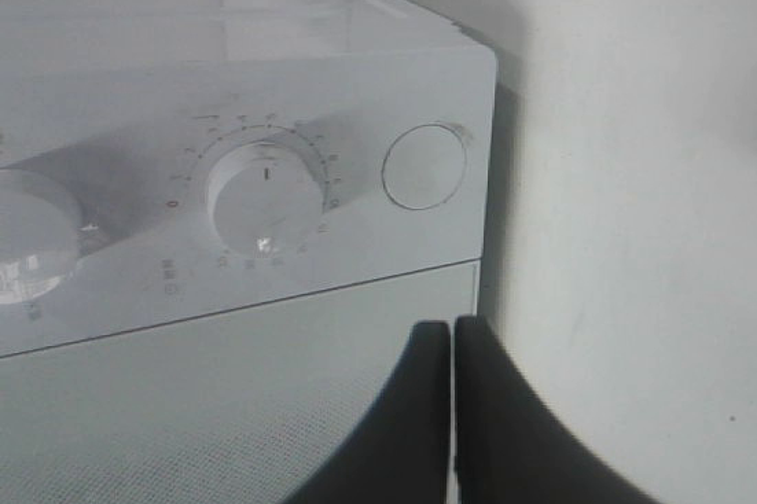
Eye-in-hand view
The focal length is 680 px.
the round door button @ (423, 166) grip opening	3.4 cm
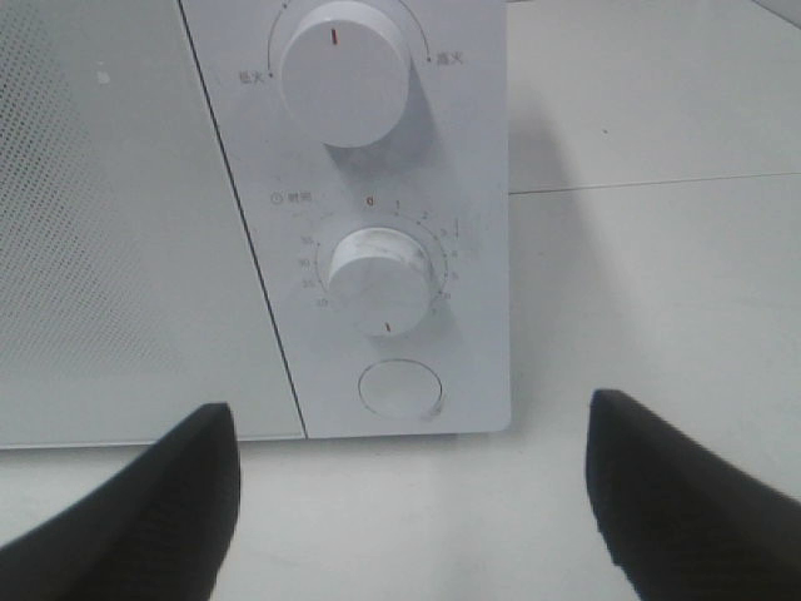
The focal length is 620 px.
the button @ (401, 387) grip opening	3.5 cm
